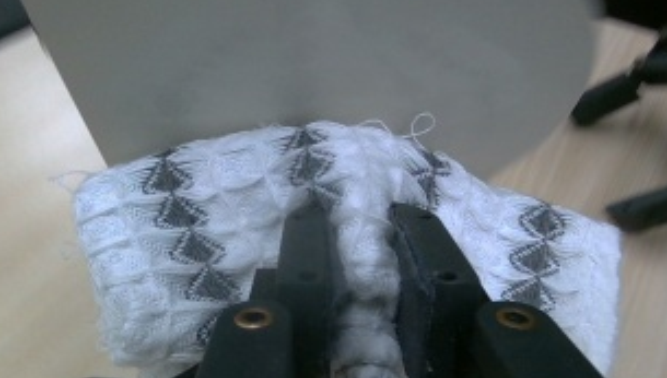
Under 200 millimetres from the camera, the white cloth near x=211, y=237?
yep
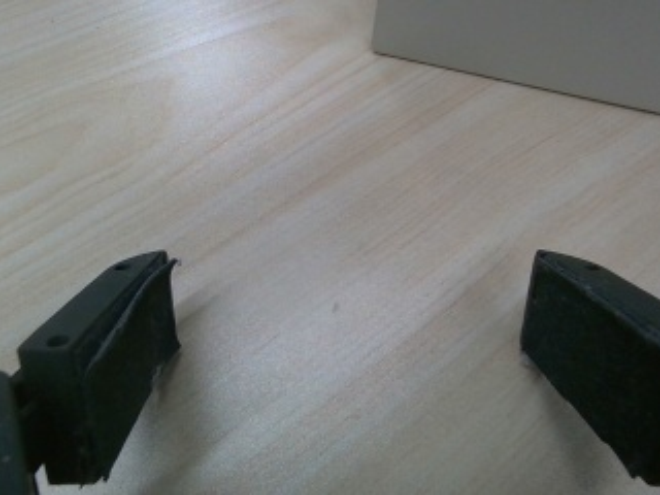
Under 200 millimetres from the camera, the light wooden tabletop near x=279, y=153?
yep
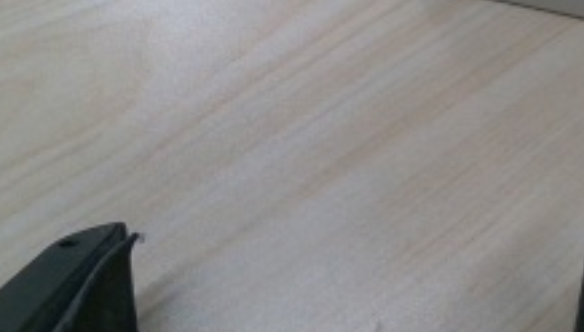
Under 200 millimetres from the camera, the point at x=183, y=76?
yep
